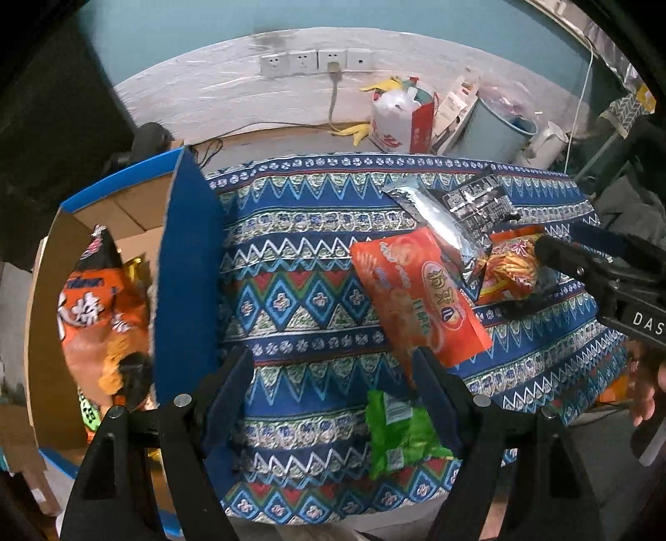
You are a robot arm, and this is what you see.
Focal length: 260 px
From the lens, the green pack at x=399, y=433 is about 16.6 centimeters away.
A straight line from the blue cardboard box at x=189, y=266 to the silver pack at x=437, y=220 would be 24.8 centimeters long.
Seen from the camera, the patterned cloth at x=299, y=291 lies at a depth of 23.8 centimeters.
The depth of the pale blue bin at x=495, y=129 is 57.4 centimeters.
